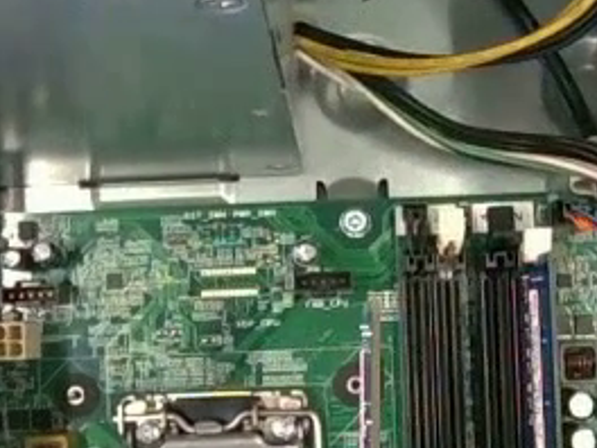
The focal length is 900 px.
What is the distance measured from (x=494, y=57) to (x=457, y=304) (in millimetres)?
64

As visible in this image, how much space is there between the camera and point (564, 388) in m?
0.230

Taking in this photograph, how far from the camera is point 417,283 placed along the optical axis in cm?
23.5

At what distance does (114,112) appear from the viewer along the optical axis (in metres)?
0.175

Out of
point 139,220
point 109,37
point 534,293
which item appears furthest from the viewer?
point 139,220

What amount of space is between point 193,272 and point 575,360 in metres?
0.104

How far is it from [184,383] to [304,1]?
113mm

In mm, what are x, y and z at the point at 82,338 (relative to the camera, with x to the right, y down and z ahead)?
(-58, 31, 242)

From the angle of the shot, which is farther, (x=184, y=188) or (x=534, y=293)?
(x=184, y=188)

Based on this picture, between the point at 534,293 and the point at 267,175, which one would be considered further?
the point at 267,175

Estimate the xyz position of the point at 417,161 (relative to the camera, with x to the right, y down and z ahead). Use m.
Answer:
(0.033, -0.017, 0.254)

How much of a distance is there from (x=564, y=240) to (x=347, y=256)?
0.059 metres

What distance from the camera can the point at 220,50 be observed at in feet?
0.452

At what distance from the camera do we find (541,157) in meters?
0.238

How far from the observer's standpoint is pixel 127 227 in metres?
0.245

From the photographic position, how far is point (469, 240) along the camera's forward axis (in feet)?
0.767

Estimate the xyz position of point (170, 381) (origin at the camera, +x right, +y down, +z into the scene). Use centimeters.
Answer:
(-3.4, 4.2, 24.0)

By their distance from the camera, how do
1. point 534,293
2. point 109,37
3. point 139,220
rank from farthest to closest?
point 139,220 → point 534,293 → point 109,37

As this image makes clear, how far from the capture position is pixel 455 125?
9.41 inches

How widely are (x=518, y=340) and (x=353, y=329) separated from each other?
0.142ft

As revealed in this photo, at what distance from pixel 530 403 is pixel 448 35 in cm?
10.6

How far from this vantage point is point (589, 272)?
239 millimetres
